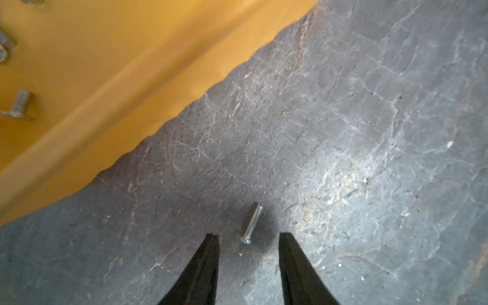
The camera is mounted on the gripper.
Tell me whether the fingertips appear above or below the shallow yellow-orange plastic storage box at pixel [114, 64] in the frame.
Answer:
below
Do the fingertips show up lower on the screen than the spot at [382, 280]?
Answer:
no
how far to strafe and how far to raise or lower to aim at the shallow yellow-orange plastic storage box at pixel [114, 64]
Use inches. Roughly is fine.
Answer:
left by 3, then up by 3
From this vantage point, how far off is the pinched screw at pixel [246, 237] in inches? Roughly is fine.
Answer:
4
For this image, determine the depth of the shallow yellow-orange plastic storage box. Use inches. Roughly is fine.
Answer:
4
